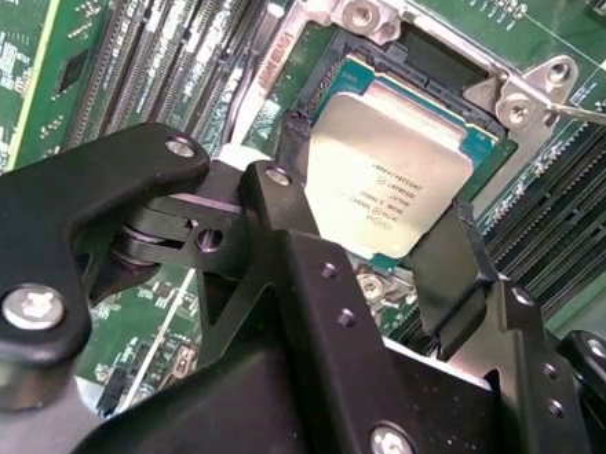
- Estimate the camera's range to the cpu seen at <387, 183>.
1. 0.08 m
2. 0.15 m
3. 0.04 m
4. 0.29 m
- 2.
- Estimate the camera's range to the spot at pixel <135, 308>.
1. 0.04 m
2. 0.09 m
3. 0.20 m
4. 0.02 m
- 3.
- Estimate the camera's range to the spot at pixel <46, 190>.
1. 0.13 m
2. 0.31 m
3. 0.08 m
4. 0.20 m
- 3.
